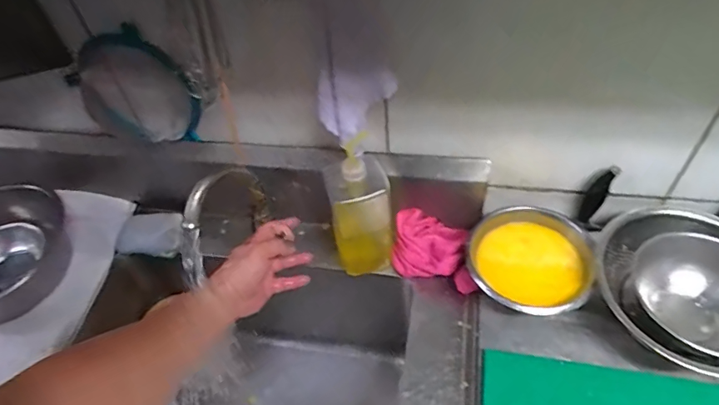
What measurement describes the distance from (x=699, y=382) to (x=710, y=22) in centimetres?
49.7

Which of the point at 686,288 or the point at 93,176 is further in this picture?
the point at 93,176

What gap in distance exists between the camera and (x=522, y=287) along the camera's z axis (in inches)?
24.97

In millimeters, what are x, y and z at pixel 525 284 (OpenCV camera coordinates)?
(226, 112, 634)

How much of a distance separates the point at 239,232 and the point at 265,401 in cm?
35.3

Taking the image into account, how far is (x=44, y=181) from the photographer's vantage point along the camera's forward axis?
0.866 metres

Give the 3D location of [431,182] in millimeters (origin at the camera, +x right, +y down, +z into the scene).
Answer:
(107, -29, 696)

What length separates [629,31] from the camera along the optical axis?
69.2 cm

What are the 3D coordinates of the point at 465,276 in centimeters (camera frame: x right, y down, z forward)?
(15.6, 10.8, 68.4)

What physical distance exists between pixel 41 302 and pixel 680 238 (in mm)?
954

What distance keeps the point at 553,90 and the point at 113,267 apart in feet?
2.533

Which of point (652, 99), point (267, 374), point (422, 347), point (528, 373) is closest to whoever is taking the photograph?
point (528, 373)

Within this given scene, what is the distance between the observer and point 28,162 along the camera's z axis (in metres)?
0.835

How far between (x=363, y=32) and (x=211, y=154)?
330mm

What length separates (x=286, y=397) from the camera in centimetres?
92.5

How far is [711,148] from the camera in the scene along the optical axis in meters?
0.658

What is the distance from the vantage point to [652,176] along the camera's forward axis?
2.452ft

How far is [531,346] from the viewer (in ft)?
2.063

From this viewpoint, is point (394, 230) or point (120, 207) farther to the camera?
point (120, 207)

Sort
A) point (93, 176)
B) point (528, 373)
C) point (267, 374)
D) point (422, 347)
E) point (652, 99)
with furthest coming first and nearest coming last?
point (267, 374)
point (93, 176)
point (652, 99)
point (422, 347)
point (528, 373)

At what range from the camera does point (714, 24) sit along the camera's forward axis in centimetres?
67.0

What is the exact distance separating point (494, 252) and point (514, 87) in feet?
0.829

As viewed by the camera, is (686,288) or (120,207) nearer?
(686,288)
